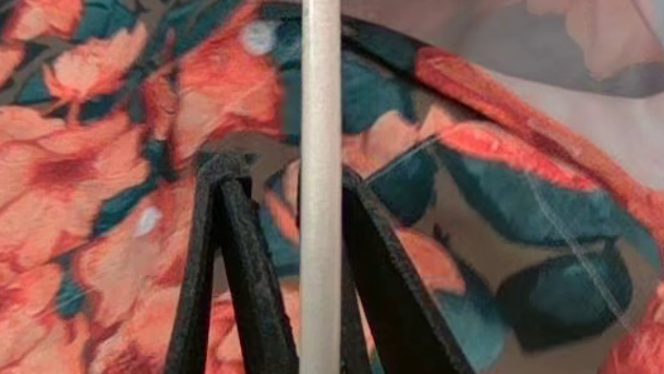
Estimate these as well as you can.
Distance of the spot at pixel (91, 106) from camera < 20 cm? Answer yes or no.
No.
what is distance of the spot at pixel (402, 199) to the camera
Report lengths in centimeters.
The estimated depth of the spot at pixel (402, 199) from the camera is 32.6 cm.
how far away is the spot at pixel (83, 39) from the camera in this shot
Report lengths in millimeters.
The spot at pixel (83, 39) is at a depth of 473 mm.
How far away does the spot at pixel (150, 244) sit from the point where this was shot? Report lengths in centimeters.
The spot at pixel (150, 244) sits 34.8 cm from the camera.
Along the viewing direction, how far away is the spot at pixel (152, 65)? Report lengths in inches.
Relative to the camera, the spot at pixel (152, 65) sits at a depth of 17.4 in.
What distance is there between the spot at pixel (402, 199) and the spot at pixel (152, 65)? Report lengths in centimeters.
The spot at pixel (402, 199) and the spot at pixel (152, 65) are 18.5 cm apart.
